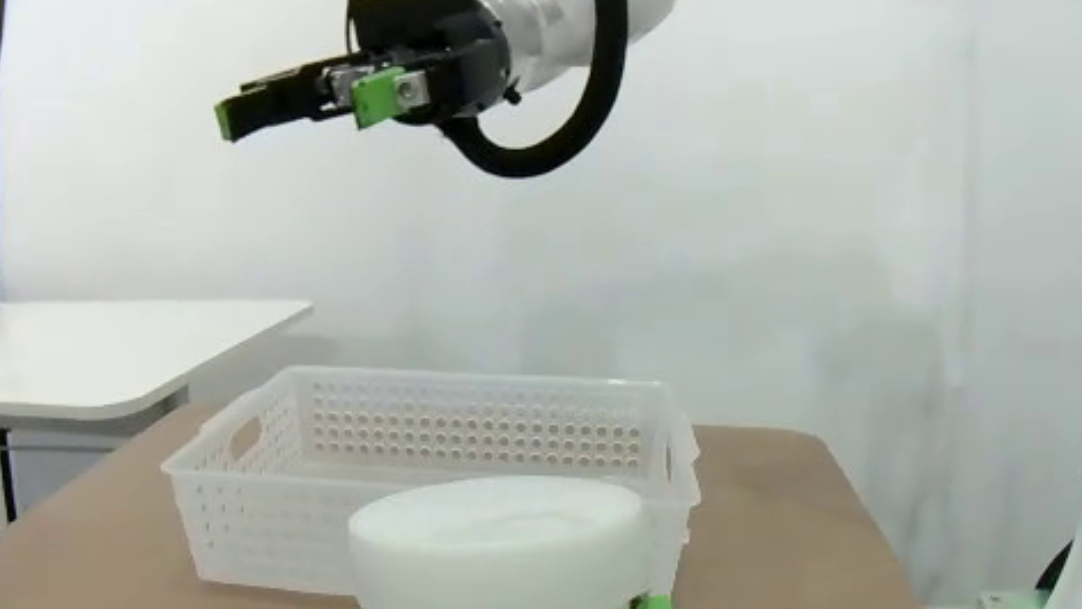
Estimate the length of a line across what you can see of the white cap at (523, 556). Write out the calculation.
True span ≈ 4.7 cm
Opposite edges: (352, 556), (648, 556)
Span in pixels = 648 − 352 = 296 px
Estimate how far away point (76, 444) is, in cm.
189.3
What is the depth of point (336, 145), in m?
1.526
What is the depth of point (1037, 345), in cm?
126.3
